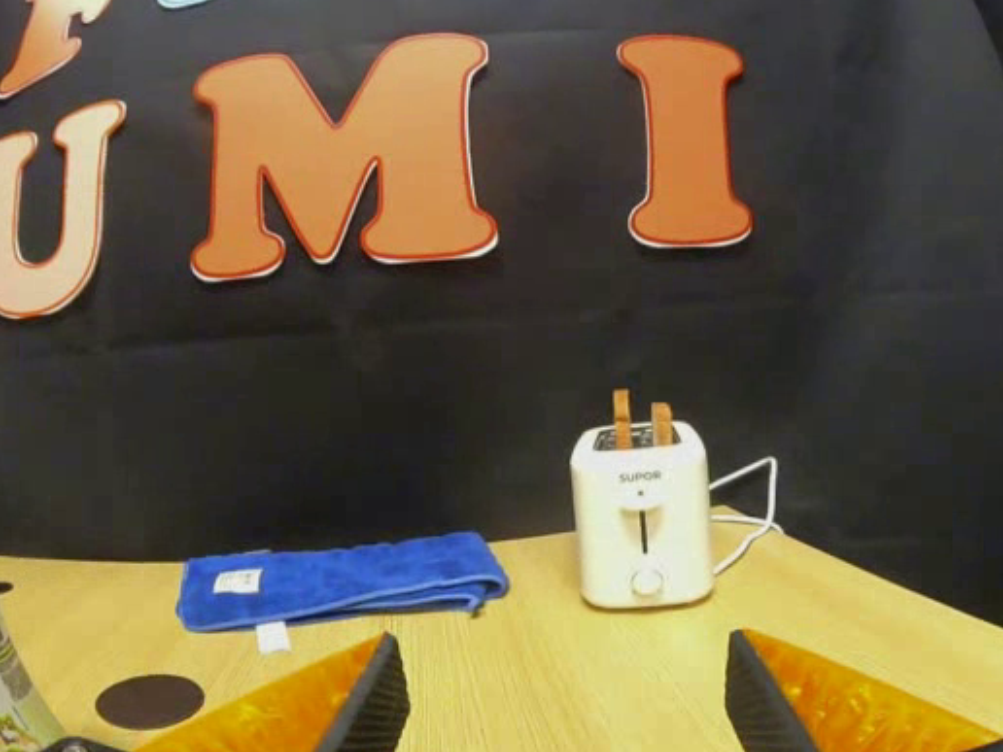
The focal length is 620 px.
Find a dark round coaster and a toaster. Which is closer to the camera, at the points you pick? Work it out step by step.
Dark round coaster: pixel (150, 698), depth ≈ 34.6 cm
Toaster: pixel (640, 512), depth ≈ 54.2 cm
Comparison: 34.6 < 54.2
Closer to the camera: dark round coaster
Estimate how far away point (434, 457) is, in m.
0.776
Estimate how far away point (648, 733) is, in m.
0.327
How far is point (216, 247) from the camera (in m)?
0.682
